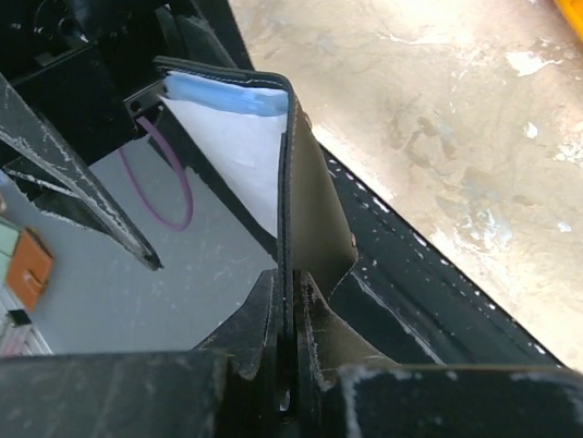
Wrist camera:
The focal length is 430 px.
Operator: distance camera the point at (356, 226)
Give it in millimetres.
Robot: 368mm or so.
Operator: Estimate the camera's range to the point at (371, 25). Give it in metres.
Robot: Close to 0.35m.
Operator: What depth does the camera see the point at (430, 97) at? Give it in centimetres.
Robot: Around 33cm.
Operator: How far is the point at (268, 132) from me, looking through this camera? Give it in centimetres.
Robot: Roughly 14cm from the viewpoint.
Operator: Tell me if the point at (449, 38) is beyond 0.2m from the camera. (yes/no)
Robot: Yes
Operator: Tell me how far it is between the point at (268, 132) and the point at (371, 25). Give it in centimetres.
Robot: Best guess: 26cm.
